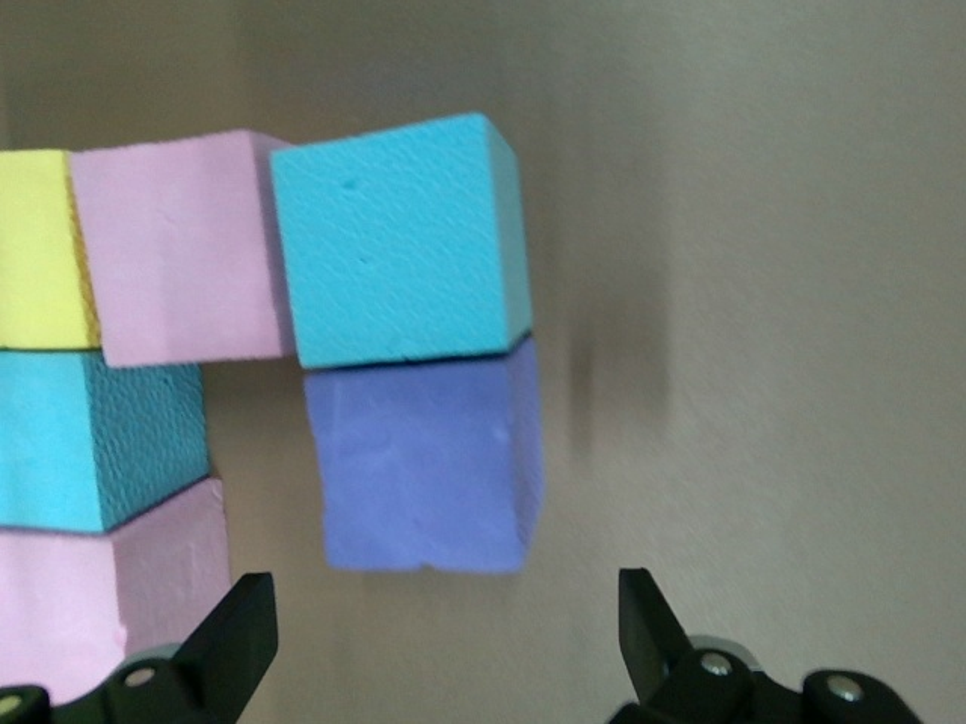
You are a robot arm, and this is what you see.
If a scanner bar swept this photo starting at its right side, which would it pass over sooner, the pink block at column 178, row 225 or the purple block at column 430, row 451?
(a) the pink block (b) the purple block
b
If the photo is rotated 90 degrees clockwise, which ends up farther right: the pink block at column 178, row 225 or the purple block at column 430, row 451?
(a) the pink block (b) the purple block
a
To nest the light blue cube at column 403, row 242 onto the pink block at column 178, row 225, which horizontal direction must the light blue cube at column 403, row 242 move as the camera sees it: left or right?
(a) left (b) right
a
